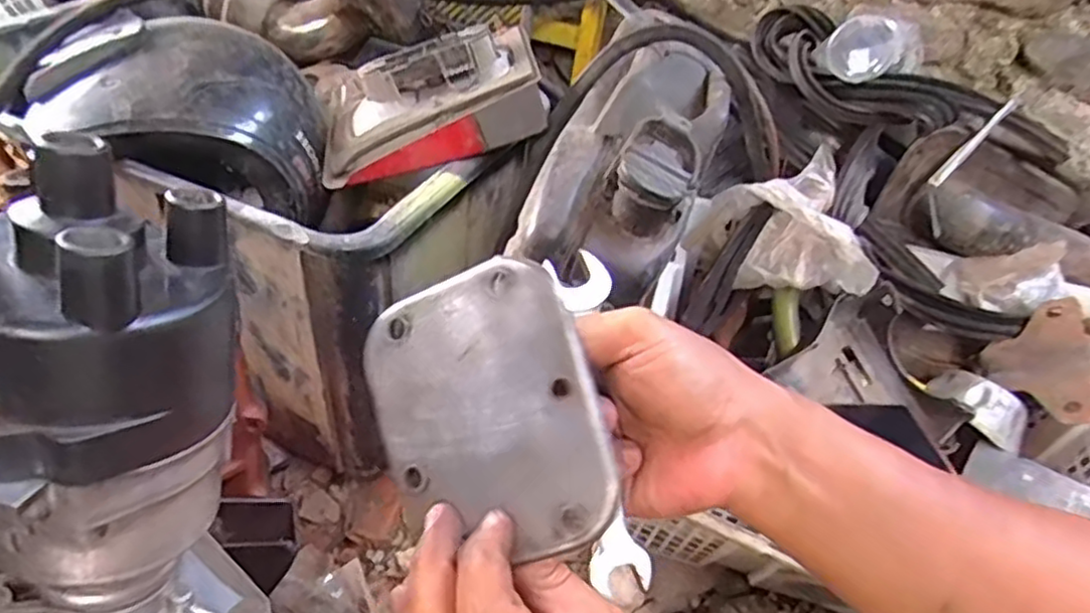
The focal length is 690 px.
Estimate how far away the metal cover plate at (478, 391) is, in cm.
26.8
